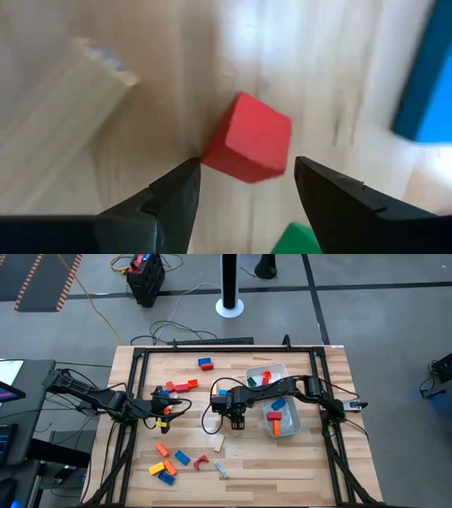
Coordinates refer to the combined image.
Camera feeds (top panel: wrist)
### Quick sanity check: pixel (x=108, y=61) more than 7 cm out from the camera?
Yes

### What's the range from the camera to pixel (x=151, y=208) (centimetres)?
Approximately 6.1 cm

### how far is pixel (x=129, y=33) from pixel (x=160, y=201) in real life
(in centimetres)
Approximately 6.6 cm

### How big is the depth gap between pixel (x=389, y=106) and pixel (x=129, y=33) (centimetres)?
Approximately 3.0 cm

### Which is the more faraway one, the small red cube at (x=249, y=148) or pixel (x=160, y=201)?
The small red cube at (x=249, y=148)

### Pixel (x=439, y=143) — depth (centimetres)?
Approximately 11.3 cm

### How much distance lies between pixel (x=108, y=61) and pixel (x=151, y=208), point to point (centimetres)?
Approximately 6.2 cm

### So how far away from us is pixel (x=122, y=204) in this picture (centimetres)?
Approximately 6.4 cm

